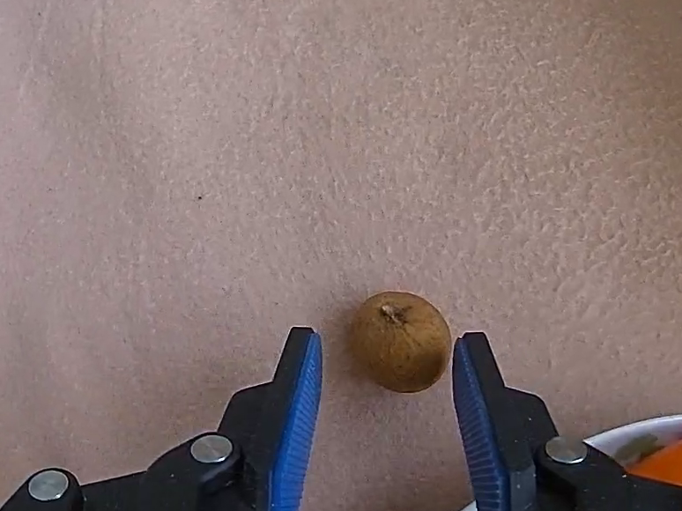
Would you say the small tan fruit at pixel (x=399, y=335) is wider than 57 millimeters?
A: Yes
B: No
B
